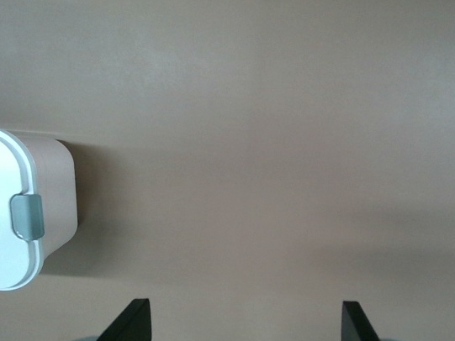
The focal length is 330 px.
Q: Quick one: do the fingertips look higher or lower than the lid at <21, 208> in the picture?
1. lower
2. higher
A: 1
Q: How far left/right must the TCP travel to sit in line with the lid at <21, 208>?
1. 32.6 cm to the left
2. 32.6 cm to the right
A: 1
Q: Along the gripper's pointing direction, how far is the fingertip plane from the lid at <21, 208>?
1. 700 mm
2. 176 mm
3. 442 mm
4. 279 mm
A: 4
